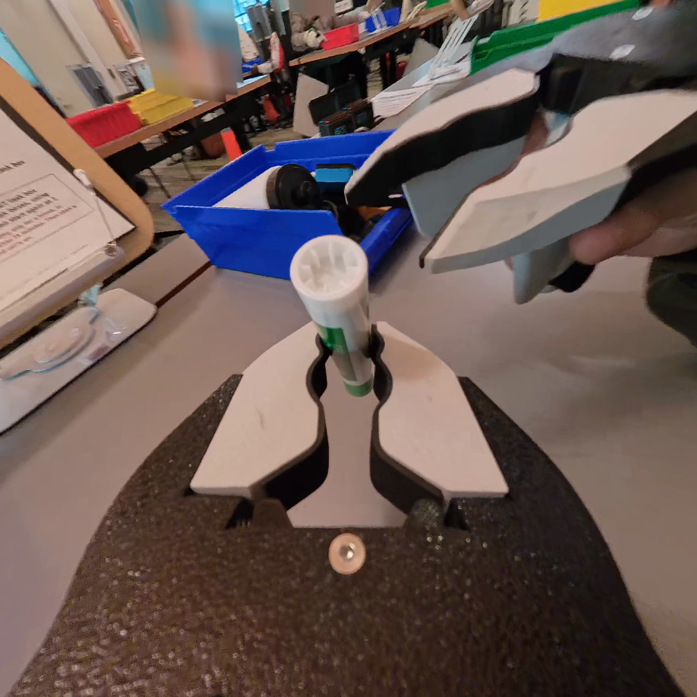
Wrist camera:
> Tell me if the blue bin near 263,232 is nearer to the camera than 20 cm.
no
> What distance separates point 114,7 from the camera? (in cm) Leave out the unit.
475
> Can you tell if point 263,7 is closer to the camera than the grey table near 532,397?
no
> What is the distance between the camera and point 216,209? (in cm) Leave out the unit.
34
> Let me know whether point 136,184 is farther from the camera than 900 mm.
yes
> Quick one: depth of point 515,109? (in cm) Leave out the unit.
12
